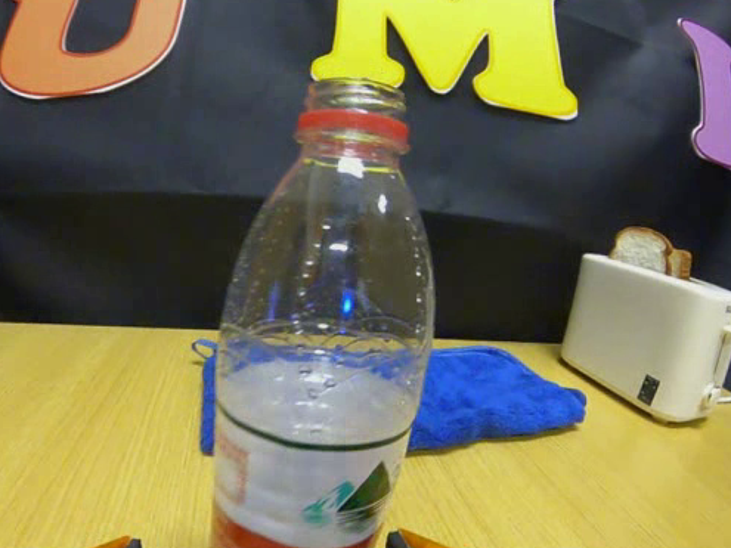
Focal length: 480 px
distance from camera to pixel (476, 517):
22.5 centimetres
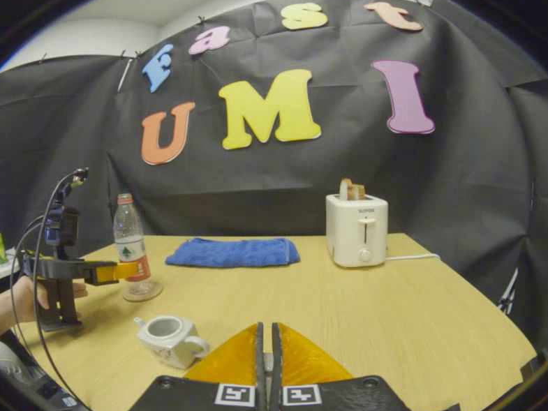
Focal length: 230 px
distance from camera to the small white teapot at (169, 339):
17.1 centimetres
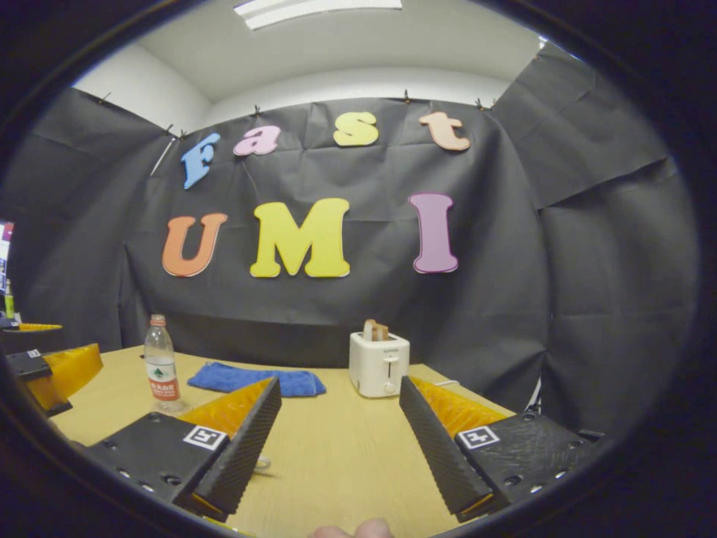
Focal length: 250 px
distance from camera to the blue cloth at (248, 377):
52.0 centimetres
